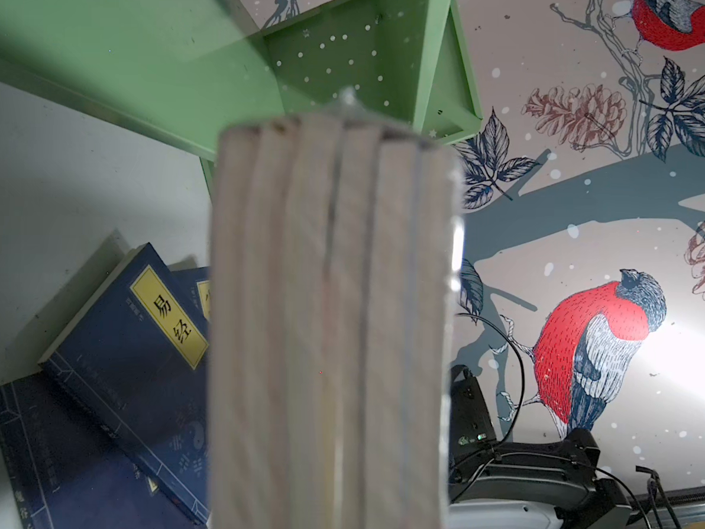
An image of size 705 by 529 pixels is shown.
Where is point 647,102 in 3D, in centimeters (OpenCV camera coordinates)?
(51.5, -26.4, 75.0)

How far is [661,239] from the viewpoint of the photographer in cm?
75.0

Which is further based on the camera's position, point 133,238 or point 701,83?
point 701,83

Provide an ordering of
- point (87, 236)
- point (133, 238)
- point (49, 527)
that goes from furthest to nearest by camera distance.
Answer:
point (133, 238), point (87, 236), point (49, 527)

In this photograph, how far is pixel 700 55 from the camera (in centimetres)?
73.9

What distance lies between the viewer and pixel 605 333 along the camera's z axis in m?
0.77

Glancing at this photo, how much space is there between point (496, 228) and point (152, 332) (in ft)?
2.16

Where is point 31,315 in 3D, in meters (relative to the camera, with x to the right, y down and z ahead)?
(-0.203, 0.030, 0.236)

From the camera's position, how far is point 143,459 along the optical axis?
0.27 m

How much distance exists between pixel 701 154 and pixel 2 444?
0.99m

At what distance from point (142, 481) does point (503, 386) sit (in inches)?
27.43

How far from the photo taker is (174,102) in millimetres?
229

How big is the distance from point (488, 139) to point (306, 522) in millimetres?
824

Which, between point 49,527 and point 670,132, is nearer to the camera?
point 49,527

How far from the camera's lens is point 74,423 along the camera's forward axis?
236mm

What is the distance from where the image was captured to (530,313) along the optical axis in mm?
789

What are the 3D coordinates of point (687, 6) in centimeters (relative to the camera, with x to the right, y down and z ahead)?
(57.1, -41.2, 74.3)

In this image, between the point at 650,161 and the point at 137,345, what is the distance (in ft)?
2.81

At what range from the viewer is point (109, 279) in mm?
291

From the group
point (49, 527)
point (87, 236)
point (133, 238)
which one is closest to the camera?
point (49, 527)

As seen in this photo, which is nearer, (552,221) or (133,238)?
(133,238)

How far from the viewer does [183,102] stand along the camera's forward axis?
24.1 cm

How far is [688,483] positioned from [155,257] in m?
0.99
